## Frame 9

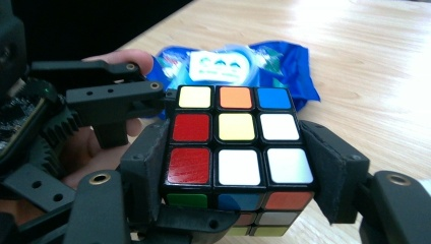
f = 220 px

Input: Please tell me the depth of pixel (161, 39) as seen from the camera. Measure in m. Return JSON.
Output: {"answer_m": 0.437}
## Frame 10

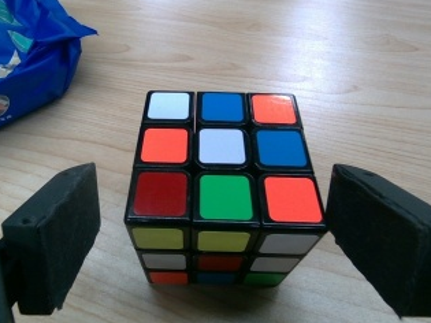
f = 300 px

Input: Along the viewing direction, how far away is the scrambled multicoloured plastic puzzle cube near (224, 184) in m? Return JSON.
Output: {"answer_m": 0.077}
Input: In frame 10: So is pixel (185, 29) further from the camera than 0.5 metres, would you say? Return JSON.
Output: {"answer": false}
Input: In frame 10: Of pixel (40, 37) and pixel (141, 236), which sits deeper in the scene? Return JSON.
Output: {"answer": "pixel (40, 37)"}
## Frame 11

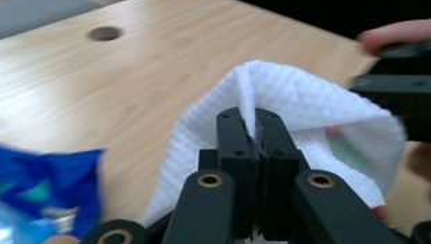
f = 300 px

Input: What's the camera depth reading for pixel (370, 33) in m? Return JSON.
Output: {"answer_m": 0.147}
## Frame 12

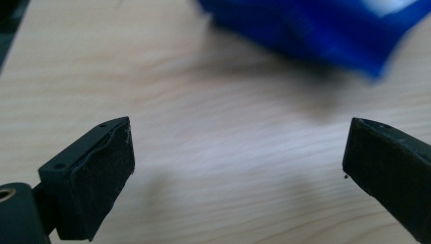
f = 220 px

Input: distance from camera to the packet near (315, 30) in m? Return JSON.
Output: {"answer_m": 0.114}
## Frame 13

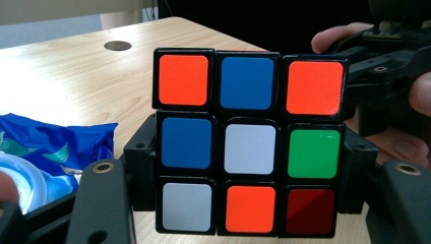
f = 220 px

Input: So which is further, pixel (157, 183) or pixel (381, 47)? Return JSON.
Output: {"answer": "pixel (381, 47)"}
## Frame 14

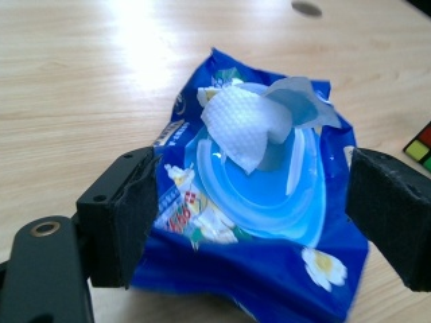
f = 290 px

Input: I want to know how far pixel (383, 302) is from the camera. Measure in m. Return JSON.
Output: {"answer_m": 0.179}
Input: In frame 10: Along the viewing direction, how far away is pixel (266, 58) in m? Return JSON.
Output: {"answer_m": 0.227}
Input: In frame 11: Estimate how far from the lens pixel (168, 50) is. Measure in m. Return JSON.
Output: {"answer_m": 0.416}
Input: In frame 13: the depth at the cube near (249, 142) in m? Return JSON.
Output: {"answer_m": 0.071}
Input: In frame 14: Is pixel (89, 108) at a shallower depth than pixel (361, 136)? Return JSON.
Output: {"answer": true}
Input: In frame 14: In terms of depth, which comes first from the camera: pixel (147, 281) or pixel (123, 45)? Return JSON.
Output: {"answer": "pixel (147, 281)"}
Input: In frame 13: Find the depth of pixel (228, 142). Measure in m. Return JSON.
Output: {"answer_m": 0.072}
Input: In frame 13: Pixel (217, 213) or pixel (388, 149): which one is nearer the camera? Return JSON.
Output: {"answer": "pixel (217, 213)"}
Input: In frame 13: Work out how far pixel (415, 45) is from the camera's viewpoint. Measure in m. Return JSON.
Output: {"answer_m": 0.118}
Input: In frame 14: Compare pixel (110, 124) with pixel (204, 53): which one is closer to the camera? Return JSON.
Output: {"answer": "pixel (110, 124)"}
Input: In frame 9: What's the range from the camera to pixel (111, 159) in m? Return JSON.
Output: {"answer_m": 0.145}
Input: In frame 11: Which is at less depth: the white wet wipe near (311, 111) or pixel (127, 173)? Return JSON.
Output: {"answer": "white wet wipe near (311, 111)"}
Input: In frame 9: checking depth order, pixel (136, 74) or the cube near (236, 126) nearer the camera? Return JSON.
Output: {"answer": "cube near (236, 126)"}
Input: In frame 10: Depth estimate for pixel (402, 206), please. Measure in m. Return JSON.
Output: {"answer_m": 0.071}
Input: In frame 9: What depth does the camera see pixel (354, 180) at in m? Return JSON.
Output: {"answer_m": 0.066}
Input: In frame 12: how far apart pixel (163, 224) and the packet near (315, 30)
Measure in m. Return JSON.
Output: {"answer_m": 0.123}
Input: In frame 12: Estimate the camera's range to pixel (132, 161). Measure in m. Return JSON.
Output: {"answer_m": 0.086}
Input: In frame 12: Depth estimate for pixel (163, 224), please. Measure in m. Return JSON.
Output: {"answer_m": 0.102}
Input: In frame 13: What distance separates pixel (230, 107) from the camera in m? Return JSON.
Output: {"answer_m": 0.071}
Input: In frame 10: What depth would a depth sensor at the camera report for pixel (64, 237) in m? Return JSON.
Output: {"answer_m": 0.069}
